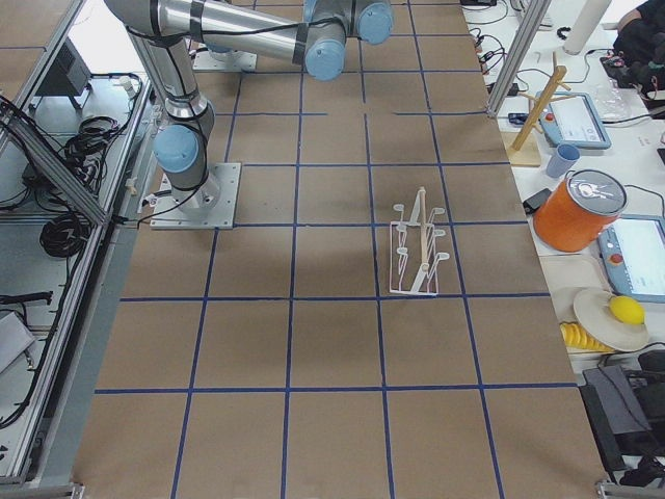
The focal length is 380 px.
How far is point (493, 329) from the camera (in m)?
1.011
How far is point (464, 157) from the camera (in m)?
1.307
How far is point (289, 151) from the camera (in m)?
1.328
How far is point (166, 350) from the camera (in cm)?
99.3
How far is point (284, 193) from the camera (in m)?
1.240
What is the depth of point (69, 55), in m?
2.200
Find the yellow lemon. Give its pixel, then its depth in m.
(624, 309), 1.041 m
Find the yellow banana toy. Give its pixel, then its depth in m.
(575, 335), 1.042 m
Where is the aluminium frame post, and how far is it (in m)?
(533, 21), 1.100 m
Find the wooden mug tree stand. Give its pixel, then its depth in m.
(537, 106), 1.255 m
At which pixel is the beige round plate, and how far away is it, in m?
(591, 310), 1.086 m
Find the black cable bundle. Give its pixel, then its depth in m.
(64, 236), 1.974 m
